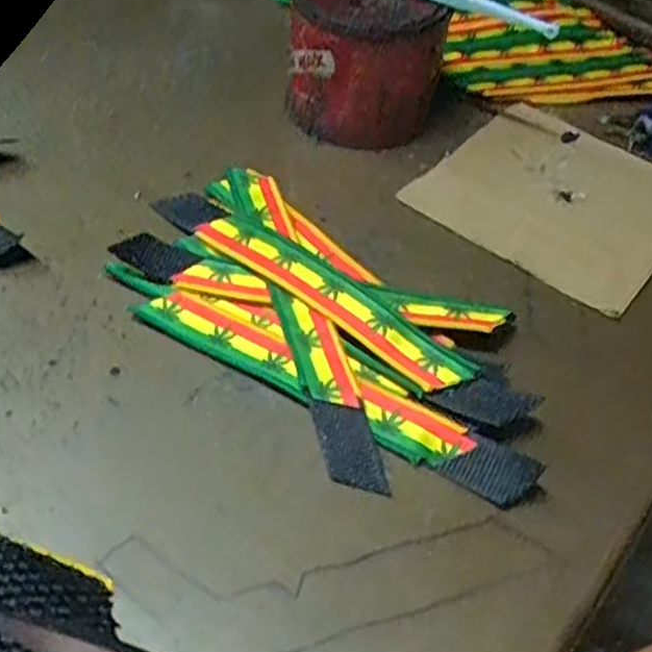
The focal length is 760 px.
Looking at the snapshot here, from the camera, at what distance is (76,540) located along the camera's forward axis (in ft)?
1.055

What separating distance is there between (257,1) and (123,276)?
35.7 cm

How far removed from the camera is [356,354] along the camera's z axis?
393mm

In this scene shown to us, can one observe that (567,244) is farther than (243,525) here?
Yes

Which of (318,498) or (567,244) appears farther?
(567,244)

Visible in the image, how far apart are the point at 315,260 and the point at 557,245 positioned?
0.160m

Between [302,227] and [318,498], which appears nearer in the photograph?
[318,498]

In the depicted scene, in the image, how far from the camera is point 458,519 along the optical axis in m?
0.343

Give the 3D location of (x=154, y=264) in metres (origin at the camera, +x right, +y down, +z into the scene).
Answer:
(-0.095, -0.034, 0.424)

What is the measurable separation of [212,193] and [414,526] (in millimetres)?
245

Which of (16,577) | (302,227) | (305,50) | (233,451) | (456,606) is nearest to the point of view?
(16,577)

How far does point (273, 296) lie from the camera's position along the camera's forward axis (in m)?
0.412

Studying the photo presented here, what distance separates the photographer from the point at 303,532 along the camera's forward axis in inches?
13.24

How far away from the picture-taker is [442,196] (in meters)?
0.502

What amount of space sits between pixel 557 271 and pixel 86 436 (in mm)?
288

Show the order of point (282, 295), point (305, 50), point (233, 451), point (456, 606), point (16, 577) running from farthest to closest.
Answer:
point (305, 50) > point (282, 295) > point (233, 451) > point (456, 606) > point (16, 577)

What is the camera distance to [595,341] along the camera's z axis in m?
0.435

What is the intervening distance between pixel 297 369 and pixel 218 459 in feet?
0.199

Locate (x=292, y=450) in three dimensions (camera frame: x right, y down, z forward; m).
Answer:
(-0.016, 0.059, 0.363)

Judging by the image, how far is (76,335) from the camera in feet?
1.306

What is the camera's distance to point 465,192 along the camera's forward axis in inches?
20.13

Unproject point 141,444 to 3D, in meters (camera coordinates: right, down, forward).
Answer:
(-0.087, 0.056, 0.359)

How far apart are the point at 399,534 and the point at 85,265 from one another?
232mm
